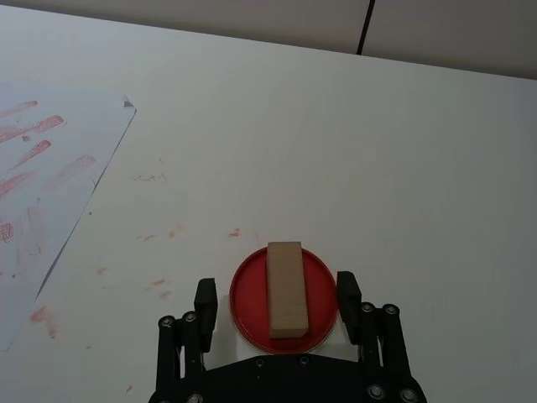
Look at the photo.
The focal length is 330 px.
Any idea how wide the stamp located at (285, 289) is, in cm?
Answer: roughly 2.0 centimetres
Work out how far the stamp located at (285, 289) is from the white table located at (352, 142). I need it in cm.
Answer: roughly 15.0 centimetres
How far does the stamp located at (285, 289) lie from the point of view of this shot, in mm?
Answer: roughly 175 millimetres
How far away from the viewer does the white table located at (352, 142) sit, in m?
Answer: roughly 0.274 metres
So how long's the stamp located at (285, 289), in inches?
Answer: roughly 2.0 inches
